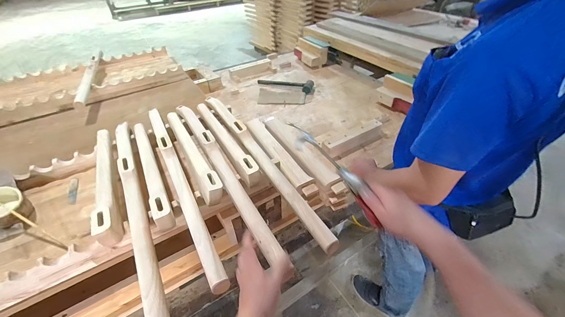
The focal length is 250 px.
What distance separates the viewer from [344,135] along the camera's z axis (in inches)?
38.51

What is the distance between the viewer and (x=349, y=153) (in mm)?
956

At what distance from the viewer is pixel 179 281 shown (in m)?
0.65

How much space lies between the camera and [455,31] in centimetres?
186.0

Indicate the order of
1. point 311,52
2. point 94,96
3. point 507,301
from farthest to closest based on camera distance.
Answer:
point 311,52 > point 94,96 > point 507,301

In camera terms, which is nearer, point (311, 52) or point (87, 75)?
point (87, 75)

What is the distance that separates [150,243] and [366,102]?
3.713 ft

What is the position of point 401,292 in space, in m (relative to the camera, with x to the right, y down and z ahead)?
(0.461, 0.521, 0.972)

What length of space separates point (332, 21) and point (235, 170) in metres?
1.59

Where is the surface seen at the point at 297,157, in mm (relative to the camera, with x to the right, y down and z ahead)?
(45, -3, 732)

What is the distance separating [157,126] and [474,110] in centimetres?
76.6

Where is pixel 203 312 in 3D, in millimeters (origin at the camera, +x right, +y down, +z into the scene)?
(-398, 775, 1258)

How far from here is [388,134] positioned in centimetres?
104.0

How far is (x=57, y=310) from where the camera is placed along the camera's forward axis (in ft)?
1.97

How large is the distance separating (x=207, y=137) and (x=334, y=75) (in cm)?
106.8

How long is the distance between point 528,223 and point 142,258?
2.15 meters

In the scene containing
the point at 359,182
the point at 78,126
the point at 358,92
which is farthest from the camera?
the point at 358,92

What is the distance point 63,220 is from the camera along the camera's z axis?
58.2cm

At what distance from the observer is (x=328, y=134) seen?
1.07 meters

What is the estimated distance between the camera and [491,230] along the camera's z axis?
2.202 feet

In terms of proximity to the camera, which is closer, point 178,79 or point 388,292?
point 388,292

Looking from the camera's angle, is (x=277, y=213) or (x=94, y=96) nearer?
(x=277, y=213)

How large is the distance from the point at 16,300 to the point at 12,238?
15.6 centimetres
